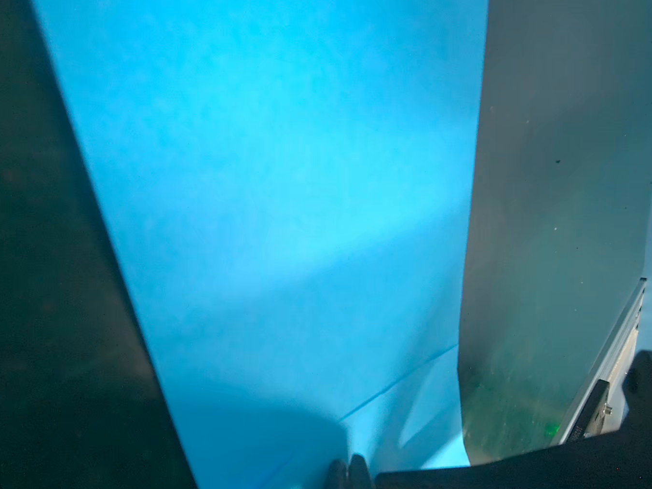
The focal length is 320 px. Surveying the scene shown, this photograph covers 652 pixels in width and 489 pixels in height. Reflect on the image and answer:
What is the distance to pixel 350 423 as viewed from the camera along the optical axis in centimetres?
9.3

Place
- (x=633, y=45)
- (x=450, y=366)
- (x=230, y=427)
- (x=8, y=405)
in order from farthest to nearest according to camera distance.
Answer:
(x=633, y=45) > (x=450, y=366) > (x=230, y=427) > (x=8, y=405)

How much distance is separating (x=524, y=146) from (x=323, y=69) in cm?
10.8

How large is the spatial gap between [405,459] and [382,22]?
5.05 inches

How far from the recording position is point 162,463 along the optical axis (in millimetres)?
63

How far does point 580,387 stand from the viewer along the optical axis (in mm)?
281

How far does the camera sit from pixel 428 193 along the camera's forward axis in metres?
0.10

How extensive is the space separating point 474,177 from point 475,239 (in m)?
0.02

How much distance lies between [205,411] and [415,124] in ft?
0.27

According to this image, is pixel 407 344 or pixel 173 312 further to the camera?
pixel 407 344

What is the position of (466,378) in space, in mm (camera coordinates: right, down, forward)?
(63, 56, 136)

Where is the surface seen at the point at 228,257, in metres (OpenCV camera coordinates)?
(-0.019, 0.003, 0.064)

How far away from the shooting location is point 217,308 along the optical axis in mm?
65

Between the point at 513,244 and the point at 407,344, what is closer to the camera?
the point at 407,344

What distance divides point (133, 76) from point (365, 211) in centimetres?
5.2

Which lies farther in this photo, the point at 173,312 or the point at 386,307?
the point at 386,307

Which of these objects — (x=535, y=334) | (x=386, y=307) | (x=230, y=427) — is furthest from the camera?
(x=535, y=334)

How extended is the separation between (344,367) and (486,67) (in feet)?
0.33

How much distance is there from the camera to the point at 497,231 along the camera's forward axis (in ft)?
0.43

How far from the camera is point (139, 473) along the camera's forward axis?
6.1cm

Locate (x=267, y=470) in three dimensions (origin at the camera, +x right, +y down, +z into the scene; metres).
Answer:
(-0.014, 0.052, 0.077)

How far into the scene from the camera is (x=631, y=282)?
1.188ft

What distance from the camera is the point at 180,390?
0.06 metres
